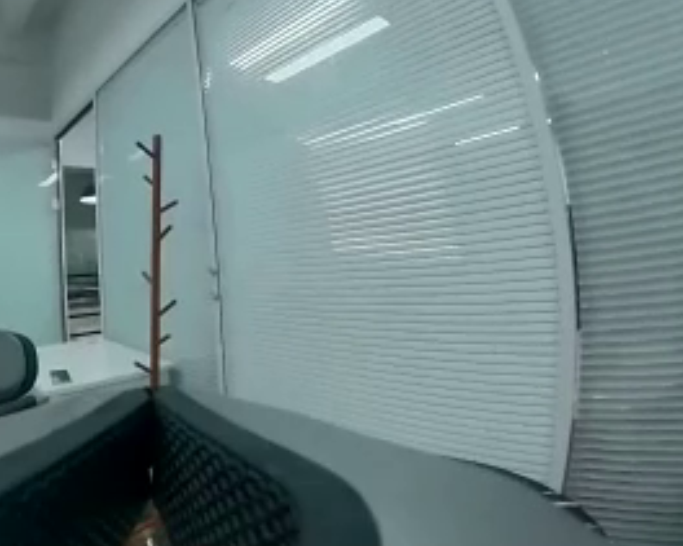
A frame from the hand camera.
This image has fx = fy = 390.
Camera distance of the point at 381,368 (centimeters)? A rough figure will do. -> 113
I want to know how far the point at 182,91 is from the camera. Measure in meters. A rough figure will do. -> 1.48
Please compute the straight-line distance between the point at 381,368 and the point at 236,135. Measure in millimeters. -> 915
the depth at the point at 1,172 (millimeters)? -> 2154
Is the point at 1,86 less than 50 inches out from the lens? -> No
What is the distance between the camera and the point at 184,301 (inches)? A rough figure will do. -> 62
